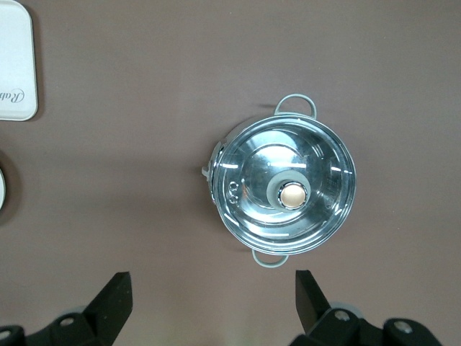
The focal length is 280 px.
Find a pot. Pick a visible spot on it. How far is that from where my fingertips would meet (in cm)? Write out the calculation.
Where the fingertips would meet: pixel (213, 275), depth ≈ 16.4 cm
Pot: pixel (283, 190), depth ≈ 41.6 cm
Forward = object depth − fingertip depth = 41.6 − 16.4 = 25.2 cm
Right of the fingertips ≈ 8.7 cm
Down from the fingertips ≈ -3.5 cm
Total distance = √(forward² + right² + down²) = √(25.2² + 8.7² + (-3.5)²) = 26.9 cm
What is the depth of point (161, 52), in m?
0.54
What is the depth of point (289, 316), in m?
0.65
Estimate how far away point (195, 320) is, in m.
0.64
